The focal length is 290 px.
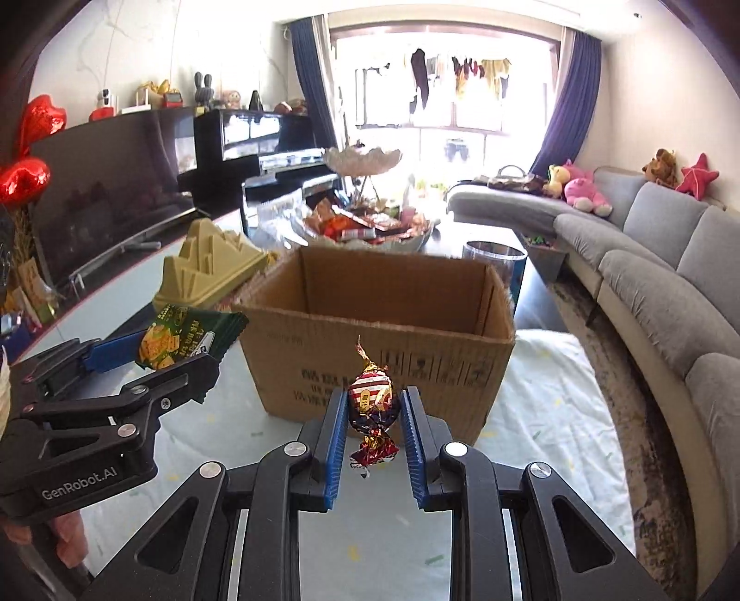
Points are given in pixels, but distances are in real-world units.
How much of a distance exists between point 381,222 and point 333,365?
0.44 meters

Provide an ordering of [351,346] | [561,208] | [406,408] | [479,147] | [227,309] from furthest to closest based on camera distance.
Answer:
[479,147] > [561,208] > [227,309] > [351,346] > [406,408]

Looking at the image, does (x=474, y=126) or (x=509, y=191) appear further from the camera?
(x=474, y=126)

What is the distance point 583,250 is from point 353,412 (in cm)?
150.5

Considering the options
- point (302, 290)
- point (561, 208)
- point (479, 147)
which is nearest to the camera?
point (302, 290)

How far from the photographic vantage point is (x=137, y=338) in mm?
135

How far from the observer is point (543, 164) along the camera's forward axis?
6.499 feet

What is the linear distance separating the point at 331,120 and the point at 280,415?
2739 mm

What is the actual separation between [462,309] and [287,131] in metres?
2.58

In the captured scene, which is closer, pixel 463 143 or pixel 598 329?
pixel 598 329

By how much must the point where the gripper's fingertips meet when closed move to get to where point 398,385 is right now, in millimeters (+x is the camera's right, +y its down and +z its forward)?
(18, 16, 88)

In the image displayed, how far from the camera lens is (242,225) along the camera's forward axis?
1621 mm

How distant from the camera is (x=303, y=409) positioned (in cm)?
27.4

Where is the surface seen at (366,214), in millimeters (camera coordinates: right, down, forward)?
(-18, -246, 645)

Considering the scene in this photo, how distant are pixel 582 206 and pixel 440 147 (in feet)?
8.52

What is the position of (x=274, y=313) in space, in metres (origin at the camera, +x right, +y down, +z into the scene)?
(-0.077, -0.004, 0.211)

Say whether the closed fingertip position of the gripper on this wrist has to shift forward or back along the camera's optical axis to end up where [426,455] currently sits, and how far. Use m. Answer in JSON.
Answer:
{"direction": "back", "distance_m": 0.053}

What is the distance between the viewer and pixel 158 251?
1030mm

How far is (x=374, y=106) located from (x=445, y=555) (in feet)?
14.79

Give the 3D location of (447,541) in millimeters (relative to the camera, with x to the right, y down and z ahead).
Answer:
(63, 191, 183)

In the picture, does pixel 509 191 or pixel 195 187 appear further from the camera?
pixel 509 191

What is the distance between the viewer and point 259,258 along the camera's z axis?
0.45 metres

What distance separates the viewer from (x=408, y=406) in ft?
0.34

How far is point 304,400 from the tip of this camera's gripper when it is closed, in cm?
15.8

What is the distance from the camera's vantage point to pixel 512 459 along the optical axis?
0.809 ft

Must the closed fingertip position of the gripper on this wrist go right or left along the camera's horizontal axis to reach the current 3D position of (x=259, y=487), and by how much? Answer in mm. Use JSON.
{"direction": "left", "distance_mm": 30}

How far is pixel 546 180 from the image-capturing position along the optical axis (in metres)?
1.99
